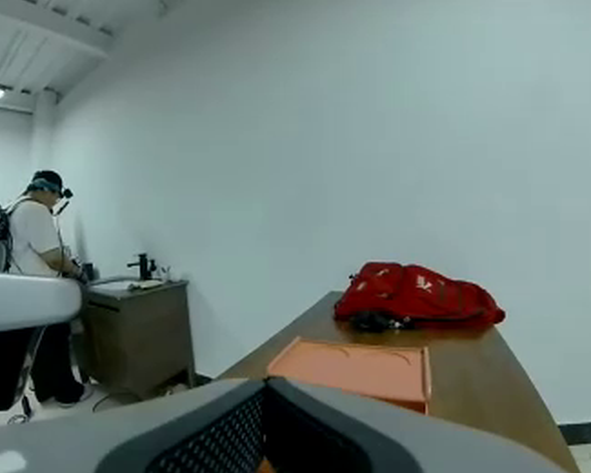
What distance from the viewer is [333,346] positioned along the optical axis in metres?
0.490

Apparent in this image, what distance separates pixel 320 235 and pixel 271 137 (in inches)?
21.29

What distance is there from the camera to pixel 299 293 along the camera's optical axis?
1292 mm

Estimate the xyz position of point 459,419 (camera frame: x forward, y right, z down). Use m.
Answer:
(0.330, 0.247, 0.264)

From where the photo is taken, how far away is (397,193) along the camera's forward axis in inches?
43.46

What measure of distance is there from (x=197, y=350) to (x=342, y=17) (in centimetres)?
201.4

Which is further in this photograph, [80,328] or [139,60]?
[139,60]

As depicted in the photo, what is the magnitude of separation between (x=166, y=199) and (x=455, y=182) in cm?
157.4

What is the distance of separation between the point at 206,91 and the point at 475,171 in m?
1.442

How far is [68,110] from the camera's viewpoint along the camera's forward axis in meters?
2.299

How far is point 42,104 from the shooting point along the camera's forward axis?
2382 millimetres

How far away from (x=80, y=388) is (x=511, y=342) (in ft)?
7.827

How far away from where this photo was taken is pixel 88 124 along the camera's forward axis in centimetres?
207.7

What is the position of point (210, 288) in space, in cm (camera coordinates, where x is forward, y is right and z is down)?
(150.8, -48.9, 29.7)

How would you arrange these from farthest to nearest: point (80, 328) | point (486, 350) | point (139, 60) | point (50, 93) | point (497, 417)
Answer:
point (50, 93)
point (139, 60)
point (80, 328)
point (486, 350)
point (497, 417)

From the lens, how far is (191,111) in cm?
152.1

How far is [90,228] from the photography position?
206.5 centimetres

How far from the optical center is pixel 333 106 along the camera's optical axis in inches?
46.77

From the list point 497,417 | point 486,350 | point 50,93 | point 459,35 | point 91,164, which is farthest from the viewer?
point 50,93

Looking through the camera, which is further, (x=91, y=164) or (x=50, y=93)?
(x=50, y=93)

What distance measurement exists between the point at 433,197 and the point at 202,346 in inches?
58.50

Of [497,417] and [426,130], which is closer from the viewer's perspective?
[497,417]

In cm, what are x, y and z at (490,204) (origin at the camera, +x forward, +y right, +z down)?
(96.2, 75.6, -12.9)
